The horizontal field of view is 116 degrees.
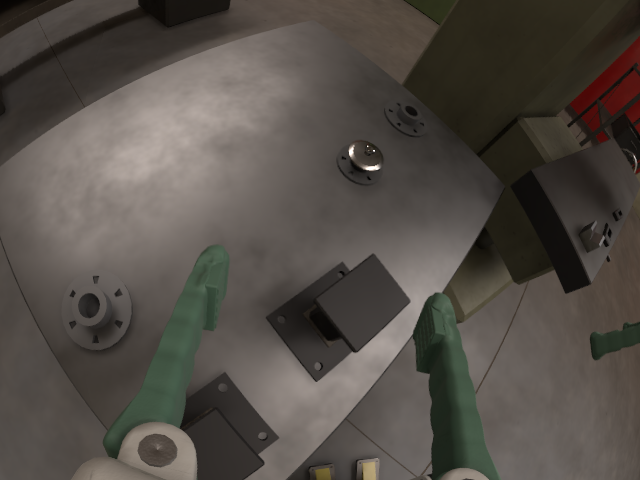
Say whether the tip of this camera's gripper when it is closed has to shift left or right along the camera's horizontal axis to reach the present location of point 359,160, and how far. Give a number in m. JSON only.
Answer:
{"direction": "right", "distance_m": 0.064}

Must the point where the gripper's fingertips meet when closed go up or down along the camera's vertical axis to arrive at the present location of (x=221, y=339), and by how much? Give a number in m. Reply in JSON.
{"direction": "down", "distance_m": 0.097}

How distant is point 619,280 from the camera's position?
2.35 m

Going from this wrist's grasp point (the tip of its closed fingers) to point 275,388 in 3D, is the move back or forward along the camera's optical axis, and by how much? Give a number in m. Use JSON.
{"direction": "forward", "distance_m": 0.204}

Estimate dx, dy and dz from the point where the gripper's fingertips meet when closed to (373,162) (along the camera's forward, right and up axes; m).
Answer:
(0.356, 0.089, 0.165)

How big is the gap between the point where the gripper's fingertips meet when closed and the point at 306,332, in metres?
0.25

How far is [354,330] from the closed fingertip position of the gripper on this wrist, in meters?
0.15

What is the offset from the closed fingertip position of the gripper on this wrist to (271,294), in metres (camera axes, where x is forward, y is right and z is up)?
(0.253, -0.070, -0.043)

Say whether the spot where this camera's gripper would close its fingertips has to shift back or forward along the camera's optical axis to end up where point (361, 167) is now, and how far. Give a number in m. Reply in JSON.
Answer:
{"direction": "forward", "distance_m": 0.348}

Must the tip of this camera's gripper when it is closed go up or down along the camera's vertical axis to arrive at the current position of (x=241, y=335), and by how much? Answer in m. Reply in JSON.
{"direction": "down", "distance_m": 0.094}

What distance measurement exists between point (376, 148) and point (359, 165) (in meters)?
0.06

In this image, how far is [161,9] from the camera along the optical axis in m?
1.69

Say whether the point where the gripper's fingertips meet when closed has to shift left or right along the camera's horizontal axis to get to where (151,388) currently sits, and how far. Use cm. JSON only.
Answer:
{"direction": "left", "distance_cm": 5.0}

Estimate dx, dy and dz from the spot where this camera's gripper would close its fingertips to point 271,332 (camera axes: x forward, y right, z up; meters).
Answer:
(0.233, -0.068, -0.092)

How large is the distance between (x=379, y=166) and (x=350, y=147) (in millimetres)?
60

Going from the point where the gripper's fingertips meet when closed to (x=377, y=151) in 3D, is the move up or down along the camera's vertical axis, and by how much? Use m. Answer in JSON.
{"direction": "up", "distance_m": 0.190}

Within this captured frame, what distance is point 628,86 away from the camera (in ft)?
8.38

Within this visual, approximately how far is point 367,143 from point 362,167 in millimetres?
58

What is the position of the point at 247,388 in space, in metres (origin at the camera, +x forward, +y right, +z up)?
(0.368, -0.093, -0.190)

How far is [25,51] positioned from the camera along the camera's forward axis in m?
1.39
